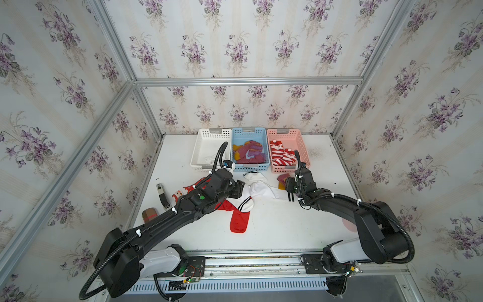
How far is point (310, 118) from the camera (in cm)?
118.9
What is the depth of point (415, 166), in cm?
71.9
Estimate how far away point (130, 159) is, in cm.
95.2
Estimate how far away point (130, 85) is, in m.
0.890
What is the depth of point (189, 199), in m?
0.552
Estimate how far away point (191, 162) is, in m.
0.972
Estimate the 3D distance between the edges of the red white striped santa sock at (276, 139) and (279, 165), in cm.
19.7
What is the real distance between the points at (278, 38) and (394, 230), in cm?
85.1
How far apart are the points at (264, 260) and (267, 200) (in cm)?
26.5
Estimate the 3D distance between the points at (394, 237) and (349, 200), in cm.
13.3
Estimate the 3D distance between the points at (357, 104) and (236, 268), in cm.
104.4
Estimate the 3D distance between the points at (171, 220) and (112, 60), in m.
0.778
